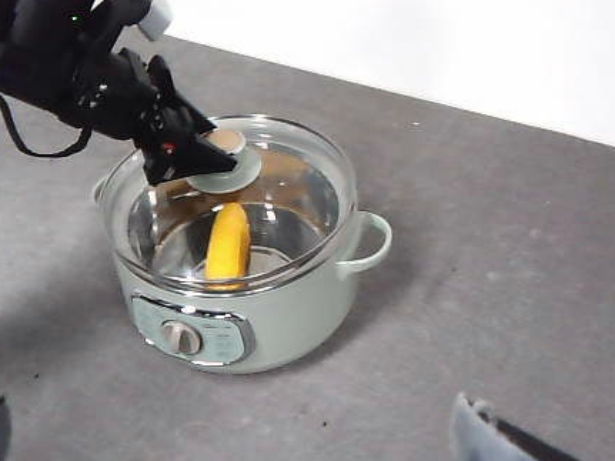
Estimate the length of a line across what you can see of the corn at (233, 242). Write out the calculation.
Actual span ≈ 4.2 cm
Edge pixels: (210, 238), (250, 245)
Apparent span = √((250 - 210)² + (245 - 238)²) = 41 px
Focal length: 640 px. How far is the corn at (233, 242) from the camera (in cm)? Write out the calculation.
Depth = focal length · actual span / apparent span = 640 · 4.2 / 41 = 65.6 cm
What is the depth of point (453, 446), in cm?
57.0
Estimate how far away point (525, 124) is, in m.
0.846
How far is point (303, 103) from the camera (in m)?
0.927
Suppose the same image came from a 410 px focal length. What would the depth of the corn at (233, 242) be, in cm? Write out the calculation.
Depth = focal length · actual span / apparent span = 410 · 4.2 / 41 = 42.0 cm
